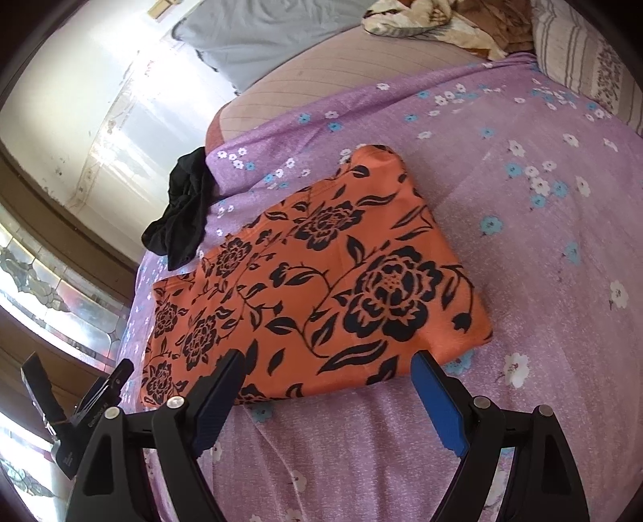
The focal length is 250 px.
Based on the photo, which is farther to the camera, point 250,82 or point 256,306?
point 250,82

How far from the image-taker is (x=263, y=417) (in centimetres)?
19.8

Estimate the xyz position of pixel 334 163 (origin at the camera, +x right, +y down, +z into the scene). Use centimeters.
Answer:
(1.4, -19.8, 37.5)

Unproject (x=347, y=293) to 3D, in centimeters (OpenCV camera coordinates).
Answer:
(1.6, 0.8, 19.5)

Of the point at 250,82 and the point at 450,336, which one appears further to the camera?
the point at 250,82

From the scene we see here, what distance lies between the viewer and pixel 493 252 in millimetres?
170

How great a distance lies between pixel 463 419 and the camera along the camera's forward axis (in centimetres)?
6.3

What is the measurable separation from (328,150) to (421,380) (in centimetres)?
41.4

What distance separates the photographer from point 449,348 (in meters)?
0.136

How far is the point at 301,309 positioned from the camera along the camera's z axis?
0.686ft

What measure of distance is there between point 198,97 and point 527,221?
0.922 meters

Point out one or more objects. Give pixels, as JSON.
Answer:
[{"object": "striped pillow", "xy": [571, 48]}]

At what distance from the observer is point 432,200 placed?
9.12 inches

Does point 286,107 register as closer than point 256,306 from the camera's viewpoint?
No

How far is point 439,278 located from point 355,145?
0.325 m

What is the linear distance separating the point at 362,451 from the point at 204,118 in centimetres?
95.5

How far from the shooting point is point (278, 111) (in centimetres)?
42.0

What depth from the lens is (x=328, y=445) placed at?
0.525ft
